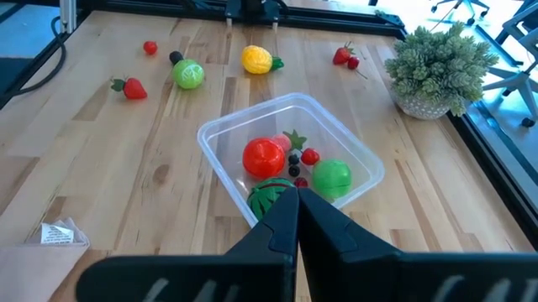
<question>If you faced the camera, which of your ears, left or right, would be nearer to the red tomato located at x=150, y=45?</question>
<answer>right</answer>
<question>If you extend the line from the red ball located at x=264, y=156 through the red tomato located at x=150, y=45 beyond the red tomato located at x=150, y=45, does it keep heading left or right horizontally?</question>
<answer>left</answer>
